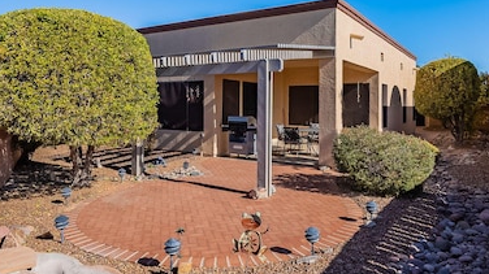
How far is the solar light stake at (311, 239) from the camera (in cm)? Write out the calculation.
Edges: (306, 228), (316, 253)
Real span ≈ 36.1 cm
Span in pixels = √((316 − 306)² + (253 − 228)²) = 27 px
Focal length ≈ 370 px
Distance = focal length × real span ÷ span in pixels = 370 × 36.1 ÷ 27 = 494.7 cm
